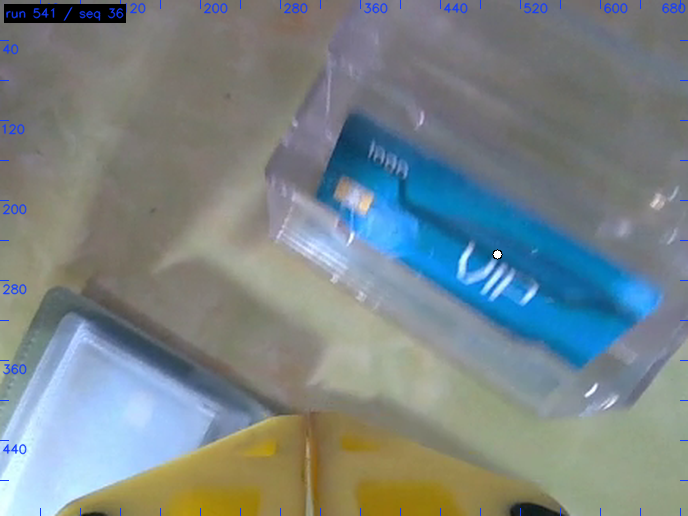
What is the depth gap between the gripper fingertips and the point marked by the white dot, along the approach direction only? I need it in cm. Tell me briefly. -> That'd be 6.7 cm.
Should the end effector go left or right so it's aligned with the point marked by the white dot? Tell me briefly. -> Right for the point marked by the white dot.
